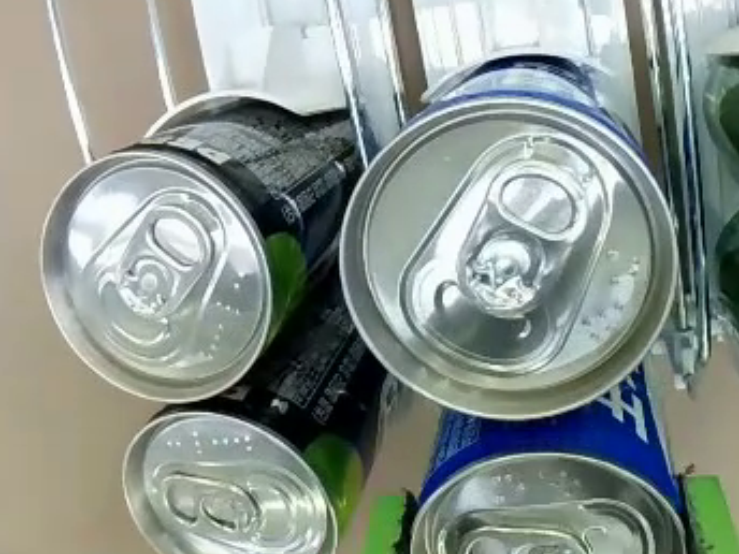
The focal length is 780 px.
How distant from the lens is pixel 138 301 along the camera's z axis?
0.15 meters

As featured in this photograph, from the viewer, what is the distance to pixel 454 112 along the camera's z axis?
0.361 ft

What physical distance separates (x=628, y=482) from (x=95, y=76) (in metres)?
0.24

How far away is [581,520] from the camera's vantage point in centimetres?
12.2

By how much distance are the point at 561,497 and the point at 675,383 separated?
0.16 m

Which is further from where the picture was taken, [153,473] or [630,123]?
[630,123]

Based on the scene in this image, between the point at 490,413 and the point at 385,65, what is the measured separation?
5.87 inches

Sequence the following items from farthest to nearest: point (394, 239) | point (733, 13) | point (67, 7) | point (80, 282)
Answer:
point (67, 7) > point (733, 13) > point (80, 282) > point (394, 239)

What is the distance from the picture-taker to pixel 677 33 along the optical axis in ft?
0.71

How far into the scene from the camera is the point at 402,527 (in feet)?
0.43

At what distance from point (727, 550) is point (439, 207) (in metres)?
0.07

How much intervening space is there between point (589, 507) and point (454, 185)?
0.188 ft

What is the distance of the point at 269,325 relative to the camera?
14.7 centimetres

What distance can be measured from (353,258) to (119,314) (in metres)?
0.06

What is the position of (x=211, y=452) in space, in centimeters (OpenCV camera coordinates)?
(-3.4, 3.7, 16.2)

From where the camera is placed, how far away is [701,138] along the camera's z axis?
0.22 m

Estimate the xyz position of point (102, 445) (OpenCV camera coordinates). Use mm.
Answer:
(-123, 74, 336)

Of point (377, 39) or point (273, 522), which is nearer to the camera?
point (273, 522)

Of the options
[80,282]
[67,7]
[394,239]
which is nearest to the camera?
[394,239]

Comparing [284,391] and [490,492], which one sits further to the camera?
[284,391]

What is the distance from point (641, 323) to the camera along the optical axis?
113 millimetres

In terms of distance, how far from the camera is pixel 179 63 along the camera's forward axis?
10.46 inches

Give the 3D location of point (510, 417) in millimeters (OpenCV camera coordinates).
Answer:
(22, 23, 122)
